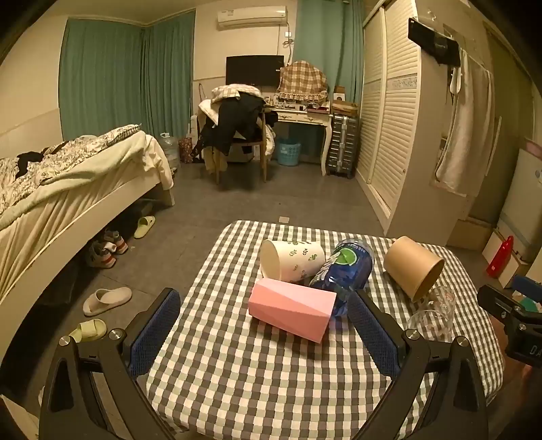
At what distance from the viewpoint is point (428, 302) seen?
266mm

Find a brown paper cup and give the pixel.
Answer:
(413,267)

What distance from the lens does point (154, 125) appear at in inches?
112.40

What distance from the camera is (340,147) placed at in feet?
6.735

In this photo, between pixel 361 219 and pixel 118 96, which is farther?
pixel 118 96

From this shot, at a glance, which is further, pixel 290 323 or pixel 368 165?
pixel 368 165

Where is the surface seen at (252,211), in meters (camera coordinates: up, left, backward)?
(0.151, 0.081, -1.539)

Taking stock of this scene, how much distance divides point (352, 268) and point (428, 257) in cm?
13.5

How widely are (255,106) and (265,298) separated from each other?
1.515m

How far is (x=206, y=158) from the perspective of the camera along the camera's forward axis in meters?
1.920

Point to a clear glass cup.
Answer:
[432,314]

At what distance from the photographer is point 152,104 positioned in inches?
104.26

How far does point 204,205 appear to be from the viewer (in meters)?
1.592

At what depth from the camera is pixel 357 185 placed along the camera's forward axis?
2078 mm

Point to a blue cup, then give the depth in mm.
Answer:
(345, 274), 250 mm

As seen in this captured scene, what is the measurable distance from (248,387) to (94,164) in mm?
1139

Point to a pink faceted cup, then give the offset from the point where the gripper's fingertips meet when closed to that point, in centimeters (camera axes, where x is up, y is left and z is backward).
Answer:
(292,309), offset (-5.1, -3.2, -8.6)

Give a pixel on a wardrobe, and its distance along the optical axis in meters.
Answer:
(397, 135), 1.224 meters

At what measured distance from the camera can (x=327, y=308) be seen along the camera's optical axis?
0.208 m

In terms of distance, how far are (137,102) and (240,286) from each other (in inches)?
144.84

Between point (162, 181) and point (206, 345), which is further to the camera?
point (162, 181)

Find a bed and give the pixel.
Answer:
(68,189)

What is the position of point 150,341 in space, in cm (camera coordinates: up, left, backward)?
(-4.7, 4.8, -7.0)
